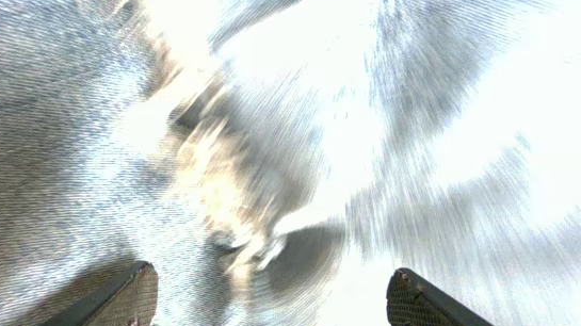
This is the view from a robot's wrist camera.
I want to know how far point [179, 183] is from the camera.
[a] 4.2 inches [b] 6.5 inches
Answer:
[a] 4.2 inches
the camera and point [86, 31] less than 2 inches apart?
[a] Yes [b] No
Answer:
[b] No
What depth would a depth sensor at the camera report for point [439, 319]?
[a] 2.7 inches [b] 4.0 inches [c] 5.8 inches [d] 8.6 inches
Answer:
[a] 2.7 inches
